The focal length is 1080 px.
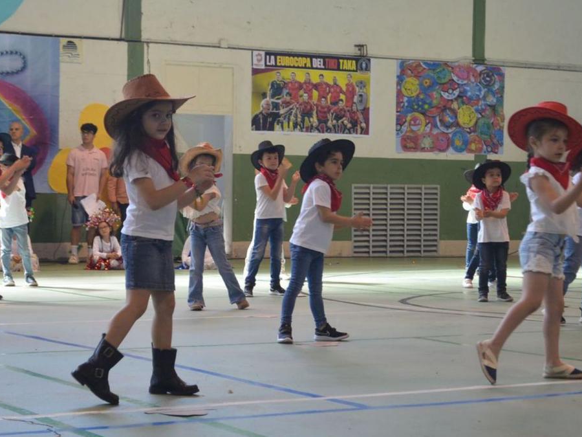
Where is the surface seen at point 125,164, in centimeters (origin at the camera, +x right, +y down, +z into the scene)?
(-91, -30, 597)

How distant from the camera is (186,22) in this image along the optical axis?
65.4 feet

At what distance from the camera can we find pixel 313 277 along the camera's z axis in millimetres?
8522

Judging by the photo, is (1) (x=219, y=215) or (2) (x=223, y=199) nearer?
(1) (x=219, y=215)

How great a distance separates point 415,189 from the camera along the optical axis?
865 inches

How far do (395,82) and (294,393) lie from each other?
1606 centimetres

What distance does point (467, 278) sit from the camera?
46.2 ft

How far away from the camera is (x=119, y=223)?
18.3m

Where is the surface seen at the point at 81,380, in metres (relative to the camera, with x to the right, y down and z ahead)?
(-1.10, 0.85, 5.69)

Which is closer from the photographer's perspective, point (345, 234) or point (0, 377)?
point (0, 377)

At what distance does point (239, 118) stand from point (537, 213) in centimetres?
1402

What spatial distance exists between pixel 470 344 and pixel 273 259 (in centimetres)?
511

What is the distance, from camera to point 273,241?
514 inches

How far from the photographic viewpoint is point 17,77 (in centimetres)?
1873

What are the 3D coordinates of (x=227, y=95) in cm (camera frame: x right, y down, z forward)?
(-119, -230, 2021)

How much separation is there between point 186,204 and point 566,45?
1861 centimetres

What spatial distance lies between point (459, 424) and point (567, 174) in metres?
2.17

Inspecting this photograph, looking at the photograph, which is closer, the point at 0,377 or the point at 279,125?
the point at 0,377

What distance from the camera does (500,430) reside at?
505 centimetres

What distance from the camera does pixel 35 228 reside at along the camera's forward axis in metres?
19.0

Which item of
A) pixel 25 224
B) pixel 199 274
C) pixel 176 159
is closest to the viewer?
pixel 176 159

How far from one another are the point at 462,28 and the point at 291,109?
4.20 metres

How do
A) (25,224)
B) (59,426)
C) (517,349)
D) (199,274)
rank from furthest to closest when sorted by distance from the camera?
(25,224)
(199,274)
(517,349)
(59,426)
